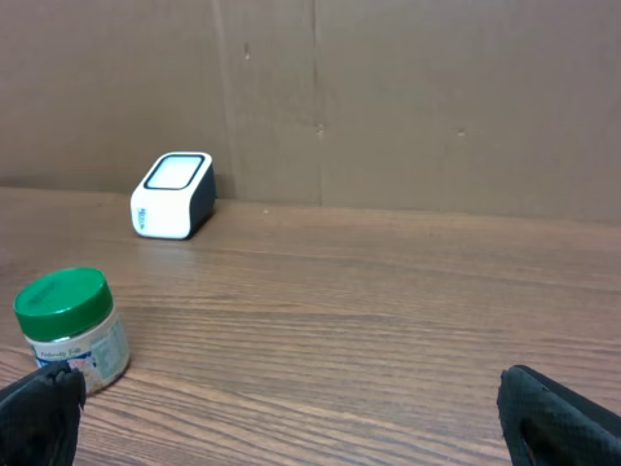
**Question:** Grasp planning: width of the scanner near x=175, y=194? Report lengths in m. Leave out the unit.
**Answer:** 0.116

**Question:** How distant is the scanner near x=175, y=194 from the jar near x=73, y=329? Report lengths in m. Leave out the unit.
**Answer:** 0.282

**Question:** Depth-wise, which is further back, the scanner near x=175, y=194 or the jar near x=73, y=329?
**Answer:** scanner

